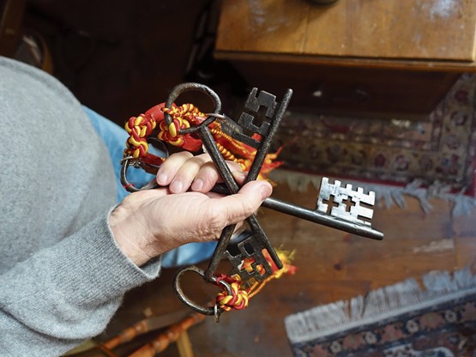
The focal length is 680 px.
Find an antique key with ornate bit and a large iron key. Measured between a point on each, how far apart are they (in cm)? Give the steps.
Antique key with ornate bit: at (256, 240), depth: about 62.7 cm
Large iron key: at (328, 214), depth: about 61.9 cm
Gap in the image plane: about 6.9 cm
Depth gap = 62.7 - 61.9 = 0.8 cm
Straight-line distance = sqrt(gap in the image plane^2 + depth gap^2) = sqrt(6.9^2 + 0.8^2) = 6.9 cm
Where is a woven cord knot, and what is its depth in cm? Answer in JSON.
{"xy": [138, 136], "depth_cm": 61.8}
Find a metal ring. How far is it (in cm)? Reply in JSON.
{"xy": [188, 88], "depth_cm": 60.0}
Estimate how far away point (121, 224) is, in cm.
63.6
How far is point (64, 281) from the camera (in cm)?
63.7
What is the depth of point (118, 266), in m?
0.63
